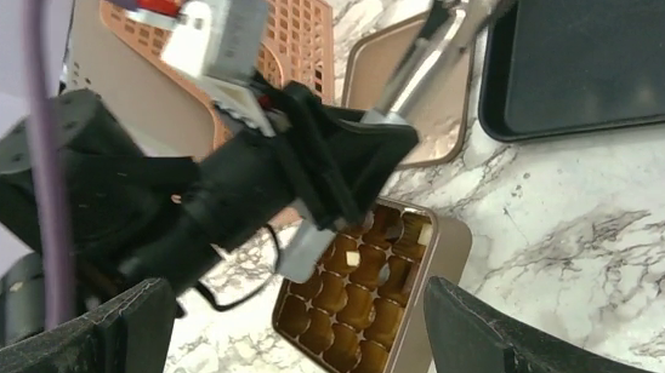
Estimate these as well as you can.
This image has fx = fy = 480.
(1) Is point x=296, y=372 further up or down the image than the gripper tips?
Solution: down
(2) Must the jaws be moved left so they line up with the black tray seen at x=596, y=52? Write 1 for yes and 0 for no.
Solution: 0
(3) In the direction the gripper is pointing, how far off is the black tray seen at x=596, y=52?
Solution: 28.6 cm
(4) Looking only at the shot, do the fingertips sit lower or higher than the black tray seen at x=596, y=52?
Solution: lower
